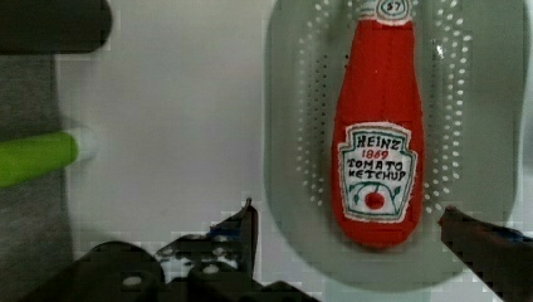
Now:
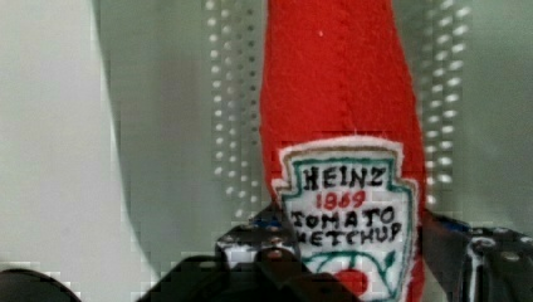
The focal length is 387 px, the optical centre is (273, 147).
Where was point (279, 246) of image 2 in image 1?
on the gripper
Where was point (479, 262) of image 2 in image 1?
on the gripper
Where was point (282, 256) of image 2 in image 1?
on the gripper
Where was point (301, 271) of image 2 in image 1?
on the gripper
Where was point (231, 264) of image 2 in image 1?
on the gripper
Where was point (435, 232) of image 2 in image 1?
on the gripper
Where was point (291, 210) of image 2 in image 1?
moved
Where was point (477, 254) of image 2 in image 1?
on the gripper
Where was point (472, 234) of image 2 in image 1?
on the gripper
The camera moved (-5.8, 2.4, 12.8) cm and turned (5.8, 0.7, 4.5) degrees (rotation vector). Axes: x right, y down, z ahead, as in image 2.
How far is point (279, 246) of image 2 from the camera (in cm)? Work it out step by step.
In image 1: it moves with the camera, so can't triangulate
Depth ≈ 11.6 cm
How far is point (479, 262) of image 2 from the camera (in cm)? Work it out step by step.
In image 1: it moves with the camera, so can't triangulate
Depth ≈ 11.6 cm
